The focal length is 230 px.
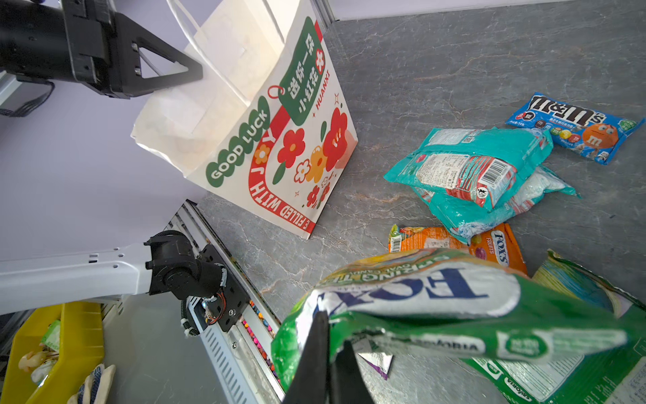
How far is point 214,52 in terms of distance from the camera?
279mm

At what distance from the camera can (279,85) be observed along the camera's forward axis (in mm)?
237

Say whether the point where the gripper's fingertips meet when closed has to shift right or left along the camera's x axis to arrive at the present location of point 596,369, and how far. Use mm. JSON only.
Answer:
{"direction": "right", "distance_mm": 228}

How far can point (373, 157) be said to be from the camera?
17.23 inches

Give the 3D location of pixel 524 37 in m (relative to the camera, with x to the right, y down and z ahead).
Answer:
(0.350, -0.261, 0.401)

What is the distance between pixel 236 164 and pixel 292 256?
0.242 metres

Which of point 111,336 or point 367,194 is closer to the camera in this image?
point 367,194

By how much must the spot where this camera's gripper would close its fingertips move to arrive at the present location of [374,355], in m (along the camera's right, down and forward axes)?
(0.062, 0.139, 0.190)

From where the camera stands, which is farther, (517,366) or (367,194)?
(367,194)

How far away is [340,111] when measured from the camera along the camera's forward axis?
36.4cm

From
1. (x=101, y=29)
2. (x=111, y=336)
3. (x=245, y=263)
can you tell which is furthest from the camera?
(x=111, y=336)

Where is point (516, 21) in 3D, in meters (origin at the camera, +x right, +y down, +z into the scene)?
(0.354, -0.303, 0.423)

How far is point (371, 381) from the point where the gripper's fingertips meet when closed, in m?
0.267

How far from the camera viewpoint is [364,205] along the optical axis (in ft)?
1.321

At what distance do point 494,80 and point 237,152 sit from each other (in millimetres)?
437

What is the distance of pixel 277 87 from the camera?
0.236 metres

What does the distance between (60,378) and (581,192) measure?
0.984 metres

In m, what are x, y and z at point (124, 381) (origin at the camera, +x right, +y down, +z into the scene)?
(-0.431, 0.373, 0.483)

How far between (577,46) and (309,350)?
0.550 m

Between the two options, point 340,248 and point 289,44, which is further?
point 340,248

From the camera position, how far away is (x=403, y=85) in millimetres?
483

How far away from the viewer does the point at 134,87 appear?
0.230 meters

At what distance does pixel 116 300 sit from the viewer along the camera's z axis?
627 mm

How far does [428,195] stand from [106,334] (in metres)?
0.831

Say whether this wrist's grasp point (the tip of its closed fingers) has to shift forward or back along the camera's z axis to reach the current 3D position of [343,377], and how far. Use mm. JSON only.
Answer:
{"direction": "back", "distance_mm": 33}

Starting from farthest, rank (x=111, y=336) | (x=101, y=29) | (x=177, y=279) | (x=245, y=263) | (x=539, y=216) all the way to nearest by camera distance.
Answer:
(x=111, y=336), (x=245, y=263), (x=177, y=279), (x=539, y=216), (x=101, y=29)

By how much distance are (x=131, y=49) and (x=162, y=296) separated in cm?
52.7
